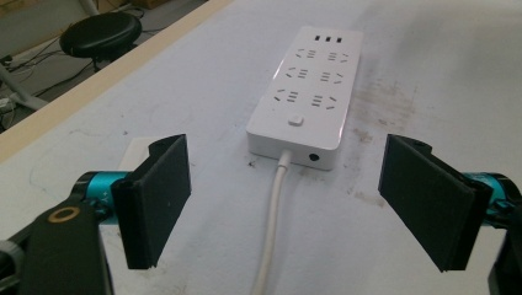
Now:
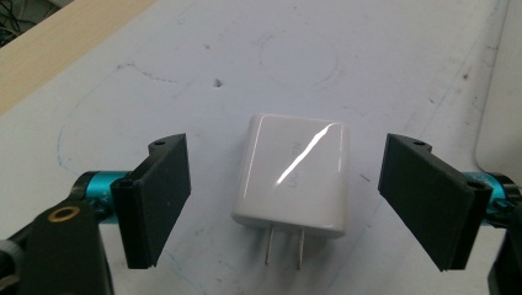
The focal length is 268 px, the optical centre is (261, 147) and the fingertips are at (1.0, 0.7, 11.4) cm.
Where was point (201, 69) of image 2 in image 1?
[117, 127]
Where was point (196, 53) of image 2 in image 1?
[115, 120]
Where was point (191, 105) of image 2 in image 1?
[109, 145]
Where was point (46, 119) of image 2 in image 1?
[24, 164]
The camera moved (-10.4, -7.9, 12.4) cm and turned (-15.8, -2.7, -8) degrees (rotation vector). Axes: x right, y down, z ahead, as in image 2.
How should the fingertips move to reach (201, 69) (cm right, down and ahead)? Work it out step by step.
In image 1: (117, 127)
Lens distortion: small
Corrected for the turn = (117, 127) rotated by (15.8, 2.7, 8) degrees = (133, 30)
Shift in x = 133 - 201 = -68 px
Pixels from centre = 133 - 261 = -128 px
Depth = (focal length × move right - pixels from centre × move ahead) / shift = (268 × (-10.4) - (-128) × 12.4) / (-68) = (-2787.2 - (-1587.2)) / (-68) = -1200 / (-68) = 17.6 cm
Right of the camera = (x - centre x) × depth / focal length = (201 - 261) × 17.6 / 268 = -3.9 cm
Down from the camera = (y - centre y) × depth / focal length = (69 - 147) × 17.6 / 268 = -5.1 cm
From the fingertips = (right, down, depth) - fingertips = (-3.9, -5.1, 17.6) - (1.0, 0.7, 11.4) = (-4.9, -5.8, 6.2) cm
If I closed now, would that point be between the fingertips? no
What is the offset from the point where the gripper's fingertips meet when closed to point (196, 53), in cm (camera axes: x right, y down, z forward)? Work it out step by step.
In image 1: (115, 120)
Lens distortion: small
Corrected for the turn = (115, 120) rotated by (15.8, 2.7, 8) degrees = (131, 22)
Shift in x = 131 - 196 = -65 px
Pixels from centre = 131 - 261 = -130 px
Depth = (focal length × move right - pixels from centre × move ahead) / shift = (268 × (-10.4) - (-130) × 12.4) / (-65) = (-2787.2 - (-1612)) / (-65) = -1175.2 / (-65) = 18.1 cm
Right of the camera = (x - centre x) × depth / focal length = (196 - 261) × 18.1 / 268 = -4.4 cm
Down from the camera = (y - centre y) × depth / focal length = (53 - 147) × 18.1 / 268 = -6.3 cm
From the fingertips = (right, down, depth) - fingertips = (-4.4, -6.3, 18.1) - (1.0, 0.7, 11.4) = (-5.4, -7.0, 6.7) cm
If I closed now, would that point be between the fingertips? no
